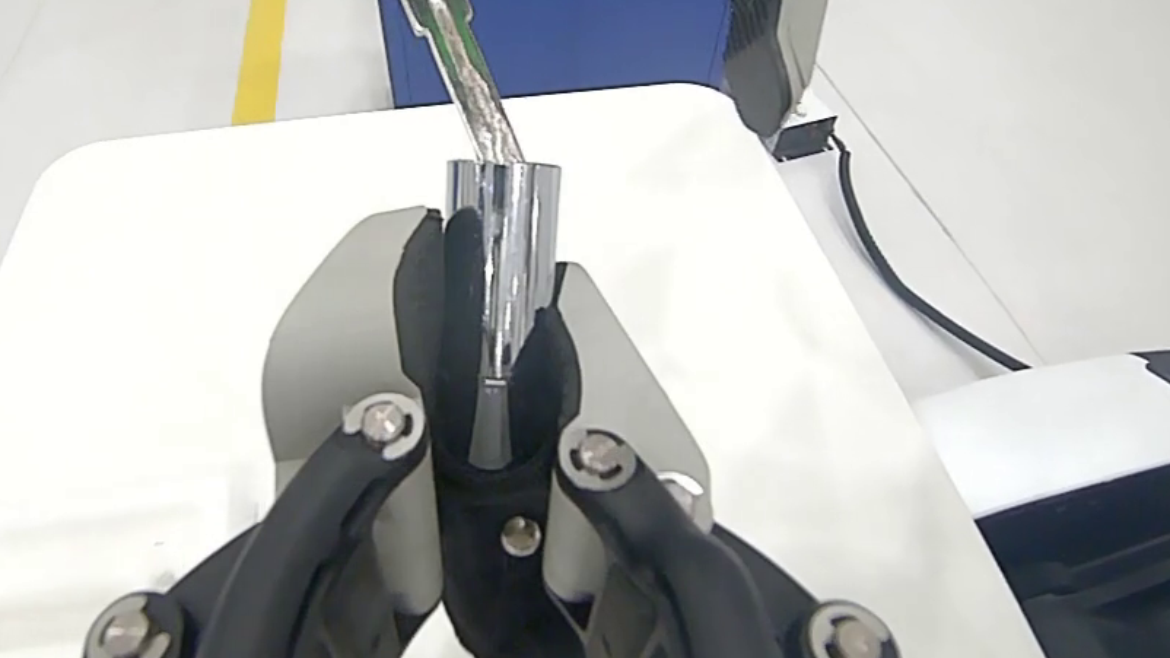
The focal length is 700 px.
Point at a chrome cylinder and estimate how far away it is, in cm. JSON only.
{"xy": [515, 199], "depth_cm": 11.3}
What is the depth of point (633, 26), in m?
1.194
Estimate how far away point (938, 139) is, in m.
1.490
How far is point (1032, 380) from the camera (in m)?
0.725
